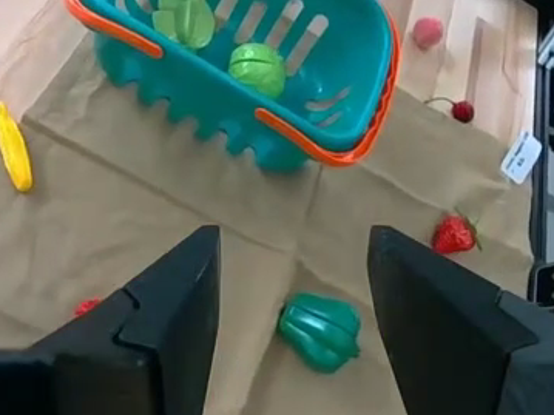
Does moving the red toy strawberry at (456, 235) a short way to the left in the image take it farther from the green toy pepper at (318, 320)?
no

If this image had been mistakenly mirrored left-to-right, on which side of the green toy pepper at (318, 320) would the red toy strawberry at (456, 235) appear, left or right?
left

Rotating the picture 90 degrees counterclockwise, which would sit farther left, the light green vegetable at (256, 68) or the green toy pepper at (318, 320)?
the light green vegetable

